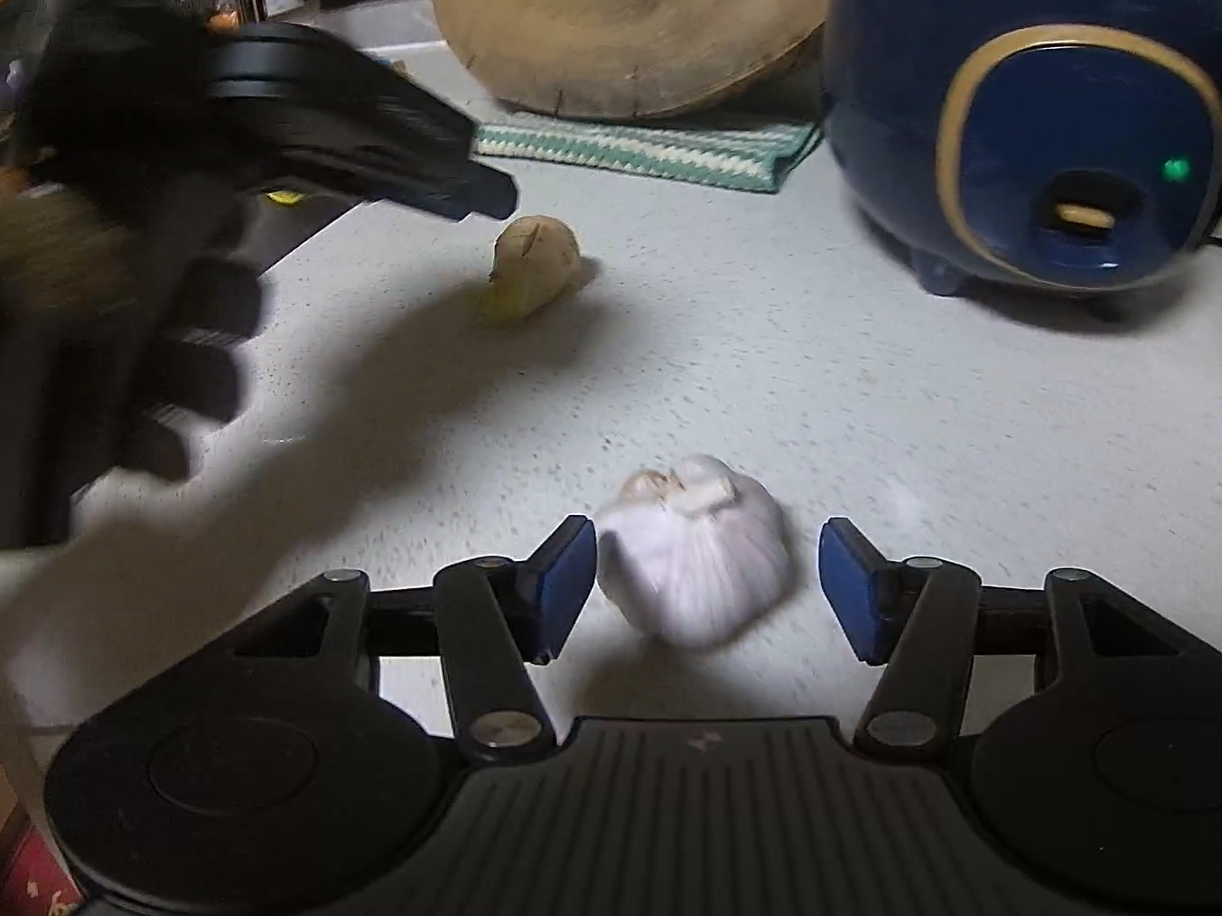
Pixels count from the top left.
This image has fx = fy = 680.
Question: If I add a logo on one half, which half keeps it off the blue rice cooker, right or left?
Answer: left

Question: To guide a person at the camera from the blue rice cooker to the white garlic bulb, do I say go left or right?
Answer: left

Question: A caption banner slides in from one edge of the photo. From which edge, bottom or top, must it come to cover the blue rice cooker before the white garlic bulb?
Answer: top

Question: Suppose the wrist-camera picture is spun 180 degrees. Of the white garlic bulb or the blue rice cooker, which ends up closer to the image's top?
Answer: the white garlic bulb

